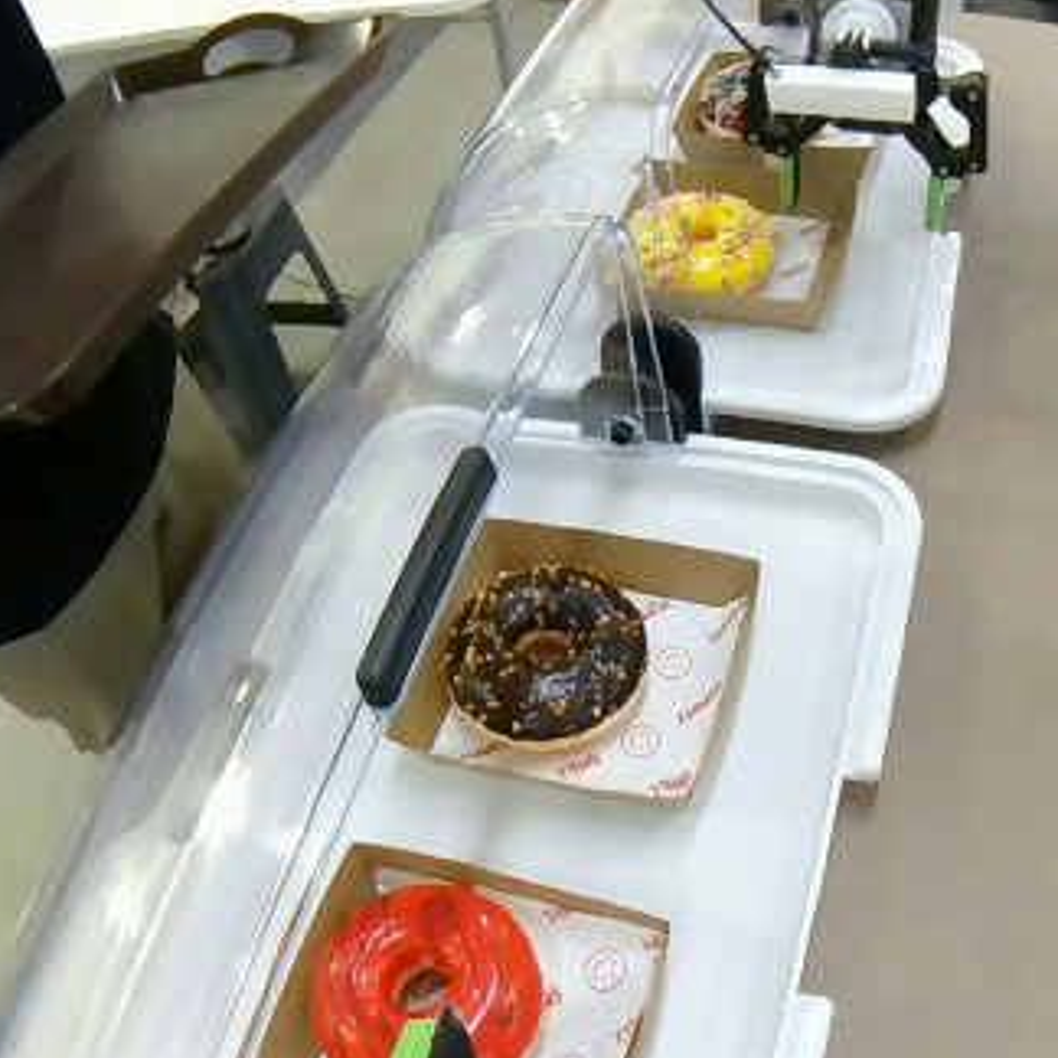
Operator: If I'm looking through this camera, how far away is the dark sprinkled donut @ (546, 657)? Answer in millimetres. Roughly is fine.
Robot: 532 millimeters
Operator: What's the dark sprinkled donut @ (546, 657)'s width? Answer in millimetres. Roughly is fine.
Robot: 92 millimeters
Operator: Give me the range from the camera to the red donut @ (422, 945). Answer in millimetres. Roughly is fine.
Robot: 452 millimeters
